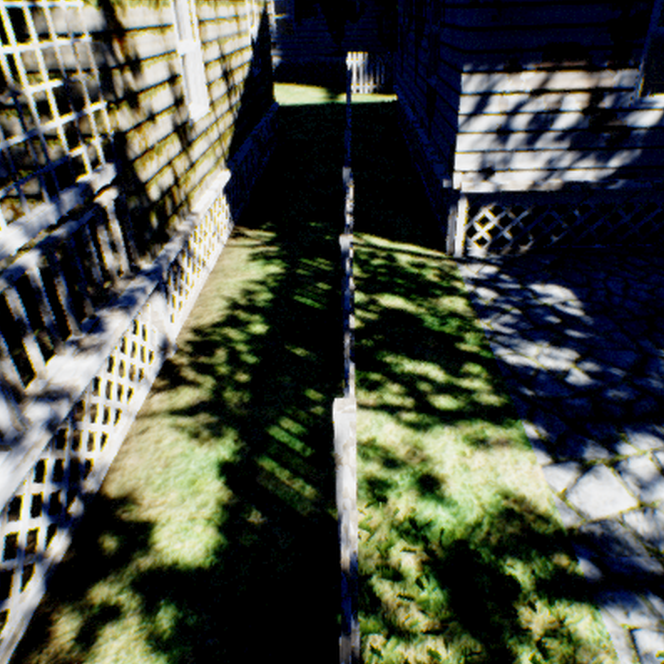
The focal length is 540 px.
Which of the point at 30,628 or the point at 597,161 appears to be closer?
the point at 30,628

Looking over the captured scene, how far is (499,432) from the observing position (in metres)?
4.59

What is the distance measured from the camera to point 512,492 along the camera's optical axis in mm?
4027

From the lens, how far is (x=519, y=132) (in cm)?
680

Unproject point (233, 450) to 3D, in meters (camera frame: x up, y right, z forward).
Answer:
(-1.00, -0.83, 4.51)

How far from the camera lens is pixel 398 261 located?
7669 mm

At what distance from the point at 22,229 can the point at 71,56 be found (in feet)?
6.10

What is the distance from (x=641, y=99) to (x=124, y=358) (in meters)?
6.72

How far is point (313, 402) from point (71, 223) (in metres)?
2.52

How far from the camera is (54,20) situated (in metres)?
4.11

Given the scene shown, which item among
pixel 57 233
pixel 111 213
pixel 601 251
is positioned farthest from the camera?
pixel 601 251

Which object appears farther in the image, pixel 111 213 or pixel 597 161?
pixel 597 161

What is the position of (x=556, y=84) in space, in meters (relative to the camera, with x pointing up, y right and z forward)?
(3.01, 2.73, 6.50)

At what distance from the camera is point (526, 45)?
20.7ft

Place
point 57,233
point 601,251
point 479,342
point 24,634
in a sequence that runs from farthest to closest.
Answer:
point 601,251
point 479,342
point 57,233
point 24,634

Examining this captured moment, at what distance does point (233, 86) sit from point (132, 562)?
25.4ft

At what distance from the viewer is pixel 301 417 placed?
191 inches

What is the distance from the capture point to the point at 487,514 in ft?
12.7

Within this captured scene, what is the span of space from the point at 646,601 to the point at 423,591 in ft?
4.41

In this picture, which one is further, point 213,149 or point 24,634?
point 213,149

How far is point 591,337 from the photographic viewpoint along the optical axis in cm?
580

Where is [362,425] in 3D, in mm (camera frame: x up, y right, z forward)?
(-825, 266, 4720)

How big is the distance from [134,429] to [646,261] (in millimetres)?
6884
